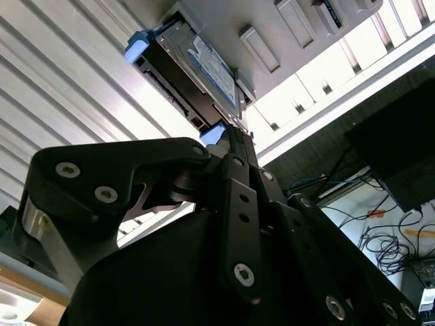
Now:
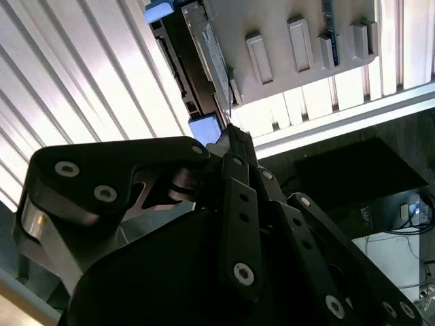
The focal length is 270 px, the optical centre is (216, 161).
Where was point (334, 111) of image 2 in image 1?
[356, 73]
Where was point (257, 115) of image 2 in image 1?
[276, 103]
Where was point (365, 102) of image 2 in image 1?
[388, 51]
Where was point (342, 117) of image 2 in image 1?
[367, 76]
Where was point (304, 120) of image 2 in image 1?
[327, 93]
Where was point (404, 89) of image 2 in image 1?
[431, 21]
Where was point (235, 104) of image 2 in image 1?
[249, 101]
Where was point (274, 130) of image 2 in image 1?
[300, 112]
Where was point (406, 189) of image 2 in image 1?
out of view
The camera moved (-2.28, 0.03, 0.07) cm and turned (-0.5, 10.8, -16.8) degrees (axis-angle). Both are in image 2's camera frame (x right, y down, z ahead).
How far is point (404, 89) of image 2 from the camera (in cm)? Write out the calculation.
In image 1: (431, 21)
Lens distortion: small
With the camera's turn undone = (431, 21) rotated by (0.5, -10.8, 16.8) degrees = (385, 89)
Parallax in x = 385 - 404 = -19 px
Pixels from centre = 385 - 216 = 169 px
Depth = (focal length * move right - pixels from centre * move ahead) / parallax = (270 * (-2.28) - 169 * 0.07) / (-19) = (-615.6 - 11.83) / (-19) = -627.43 / (-19) = 33.0 cm
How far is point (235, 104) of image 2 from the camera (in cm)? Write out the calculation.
In image 1: (249, 101)
Lens distortion: small
With the camera's turn undone = (249, 101) rotated by (0.5, -10.8, 16.8) degrees = (215, 104)
Parallax in x = 215 - 235 = -20 px
Pixels from centre = 215 - 216 = -1 px
Depth = (focal length * move right - pixels from centre * move ahead) / parallax = (270 * (-2.28) - (-1) * 0.07) / (-20) = (-615.6 - (-0.07)) / (-20) = -615.53 / (-20) = 30.8 cm
